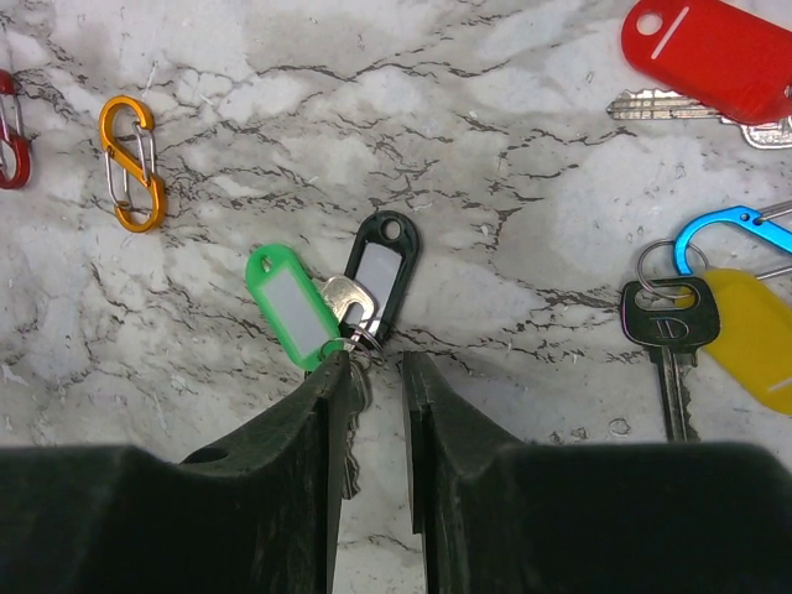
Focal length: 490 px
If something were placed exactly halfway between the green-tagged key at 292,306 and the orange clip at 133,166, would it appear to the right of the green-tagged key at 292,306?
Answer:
no
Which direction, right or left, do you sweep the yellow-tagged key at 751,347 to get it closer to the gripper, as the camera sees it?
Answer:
left
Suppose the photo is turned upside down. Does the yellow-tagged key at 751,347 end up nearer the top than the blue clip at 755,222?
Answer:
yes
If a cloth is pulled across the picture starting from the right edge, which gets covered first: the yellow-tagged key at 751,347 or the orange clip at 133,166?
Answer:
the yellow-tagged key
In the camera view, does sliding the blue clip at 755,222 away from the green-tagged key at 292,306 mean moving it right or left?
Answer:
right
